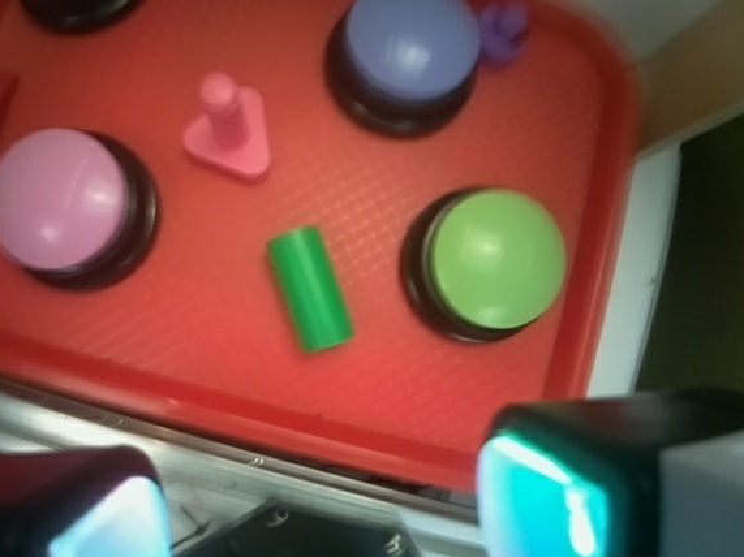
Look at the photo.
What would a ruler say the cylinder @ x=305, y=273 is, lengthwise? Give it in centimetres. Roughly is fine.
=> Roughly 6 centimeters
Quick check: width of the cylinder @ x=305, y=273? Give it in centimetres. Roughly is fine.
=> Roughly 3 centimeters
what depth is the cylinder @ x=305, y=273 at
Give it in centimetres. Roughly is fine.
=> Roughly 21 centimeters
